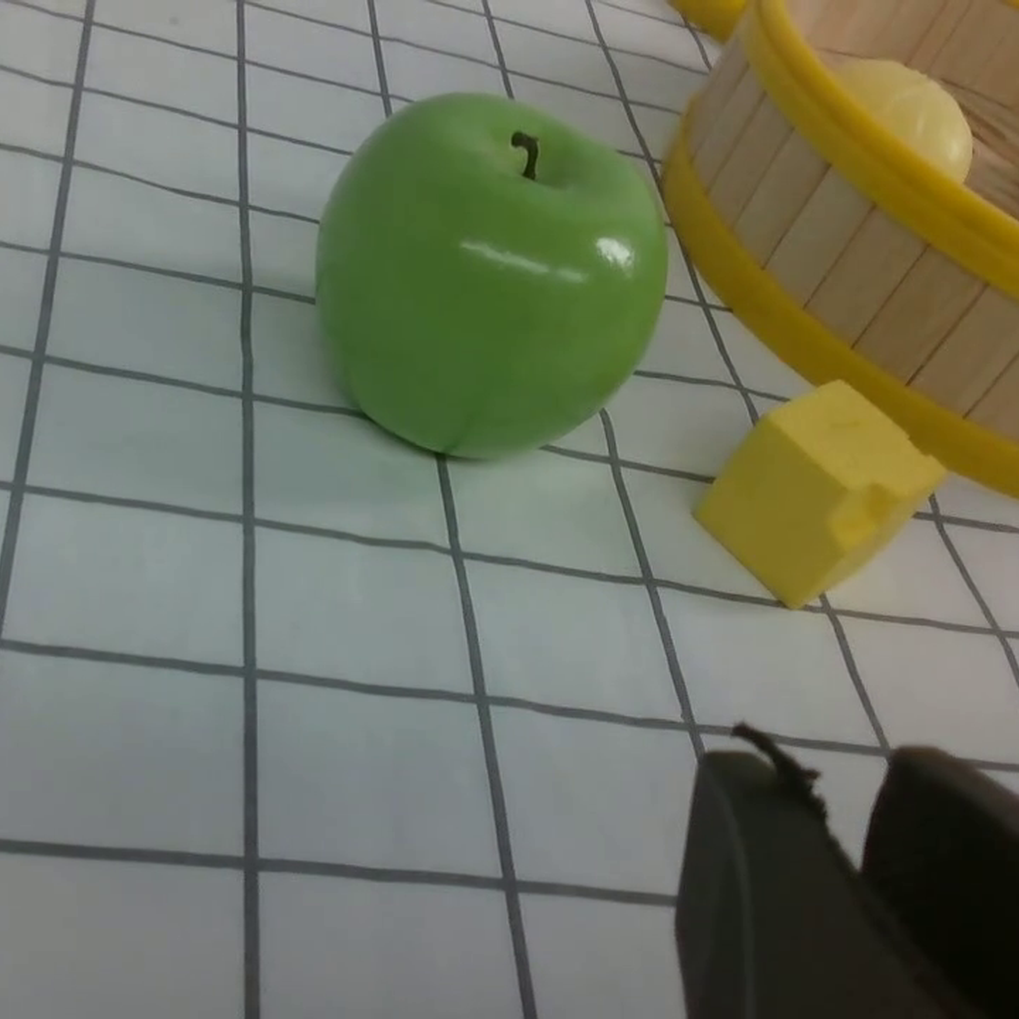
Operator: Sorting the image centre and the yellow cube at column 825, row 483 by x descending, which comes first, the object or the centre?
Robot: the object
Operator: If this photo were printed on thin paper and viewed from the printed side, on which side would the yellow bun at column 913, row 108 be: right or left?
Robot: right
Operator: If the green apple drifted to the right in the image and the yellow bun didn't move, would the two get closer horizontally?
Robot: yes
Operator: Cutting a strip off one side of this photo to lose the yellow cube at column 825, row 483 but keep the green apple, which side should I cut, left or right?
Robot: right
